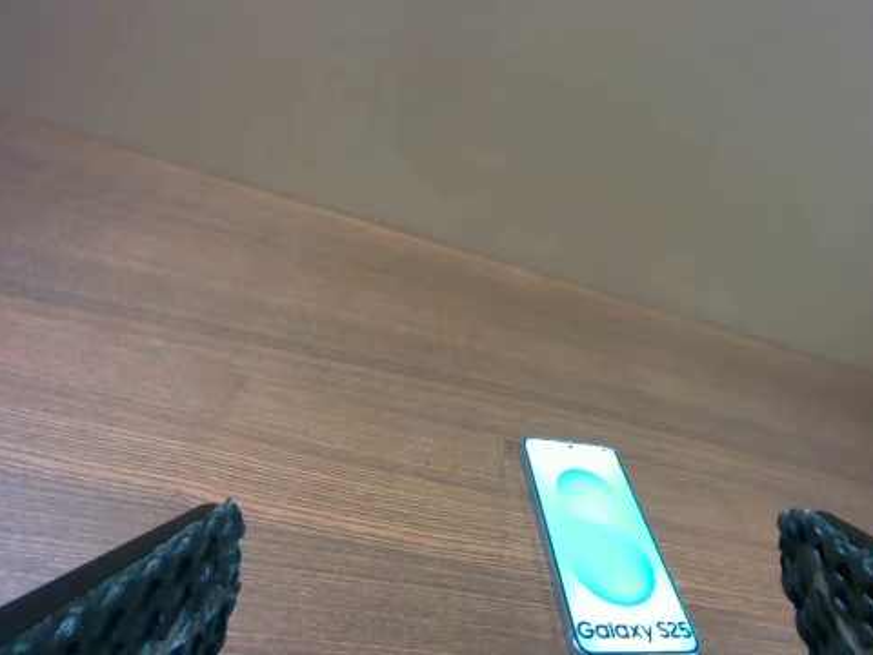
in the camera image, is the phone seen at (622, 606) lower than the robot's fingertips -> yes
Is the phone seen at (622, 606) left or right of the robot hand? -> right
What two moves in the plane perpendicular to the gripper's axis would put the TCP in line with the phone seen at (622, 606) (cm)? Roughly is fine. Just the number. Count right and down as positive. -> [5, 19]
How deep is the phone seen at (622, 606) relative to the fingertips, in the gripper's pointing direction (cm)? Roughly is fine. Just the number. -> 14
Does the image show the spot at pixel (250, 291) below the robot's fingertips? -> no
